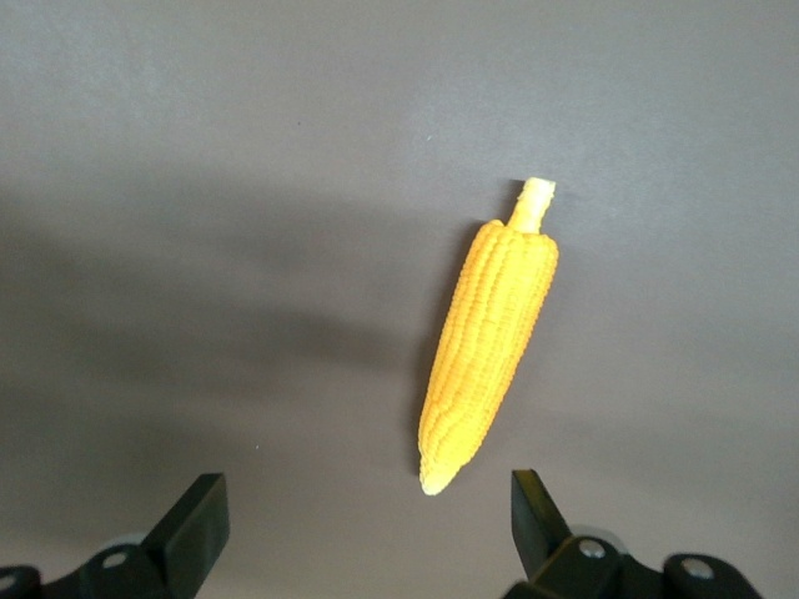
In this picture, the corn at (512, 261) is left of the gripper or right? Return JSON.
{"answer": "right"}
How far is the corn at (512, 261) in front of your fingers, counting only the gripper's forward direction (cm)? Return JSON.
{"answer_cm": 10.1}
